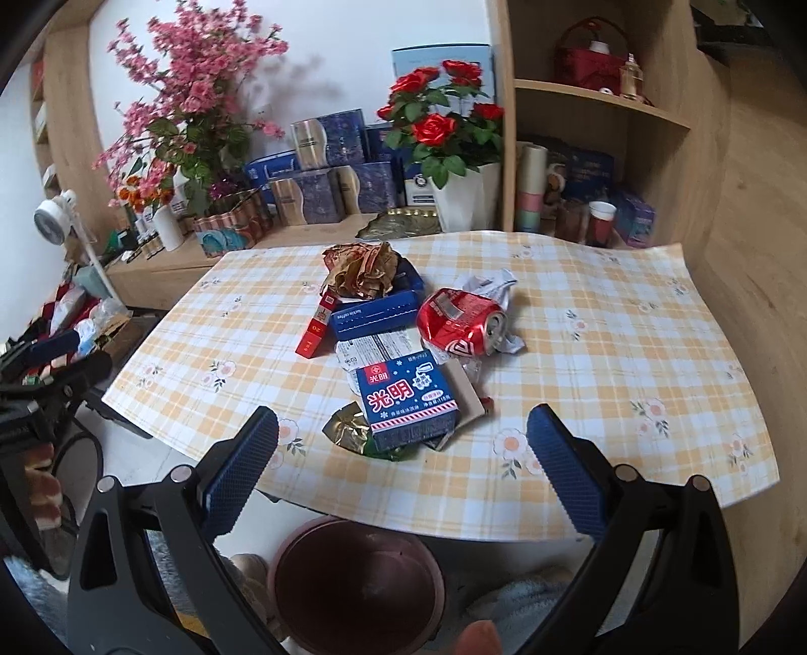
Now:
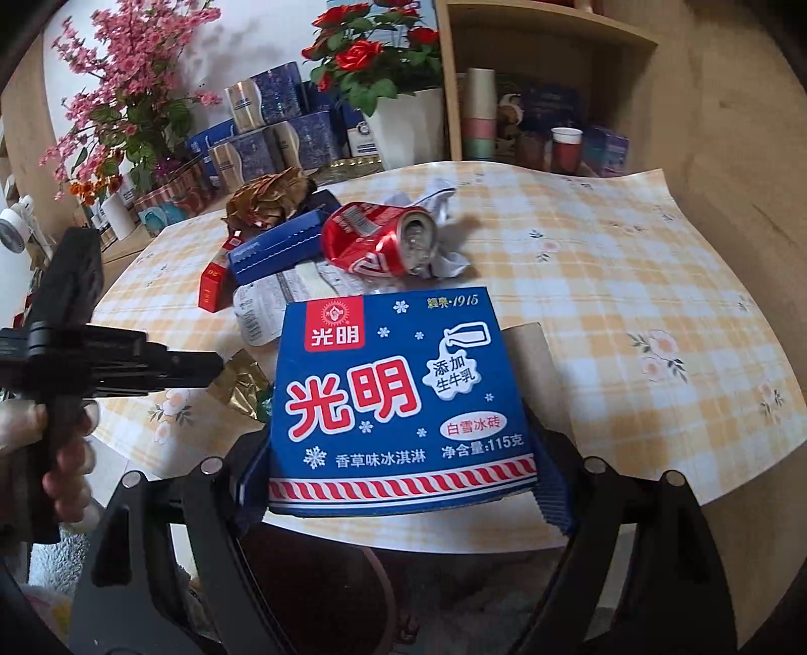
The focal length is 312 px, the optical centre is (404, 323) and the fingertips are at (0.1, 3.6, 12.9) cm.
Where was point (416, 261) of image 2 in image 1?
[491, 345]
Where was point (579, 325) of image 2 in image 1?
[596, 394]
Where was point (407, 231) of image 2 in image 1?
[489, 325]
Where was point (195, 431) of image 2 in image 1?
[309, 459]
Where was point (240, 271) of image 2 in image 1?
[342, 331]
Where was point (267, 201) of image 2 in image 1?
[370, 278]
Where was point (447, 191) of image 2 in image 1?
[511, 282]
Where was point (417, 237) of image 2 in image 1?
[494, 329]
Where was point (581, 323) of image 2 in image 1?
[597, 392]
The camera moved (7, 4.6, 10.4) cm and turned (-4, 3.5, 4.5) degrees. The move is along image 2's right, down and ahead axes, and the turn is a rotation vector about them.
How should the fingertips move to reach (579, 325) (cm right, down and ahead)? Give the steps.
In image 1: (596, 394)
Lens distortion: too large to triangulate
Depth ≈ 25.0 cm
Right of the camera ≈ 15.8 cm
Down from the camera ≈ 0.2 cm
Offset = (right, down, depth) − fingertips = (15.8, 0.2, 25.0) − (0.1, 3.6, 12.9) = (15.7, -3.4, 12.1) cm
Would the fingertips close on that exact spot? no
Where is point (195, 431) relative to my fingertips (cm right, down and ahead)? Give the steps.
In image 1: (309, 459)
Lens distortion: too large to triangulate
Depth ≈ 21.8 cm
Right of the camera ≈ -18.5 cm
Down from the camera ≈ 9.6 cm
Offset = (right, down, depth) − fingertips = (-18.5, 9.6, 21.8) − (0.1, 3.6, 12.9) = (-18.6, 6.0, 8.9) cm
Would the fingertips close on that exact spot? no
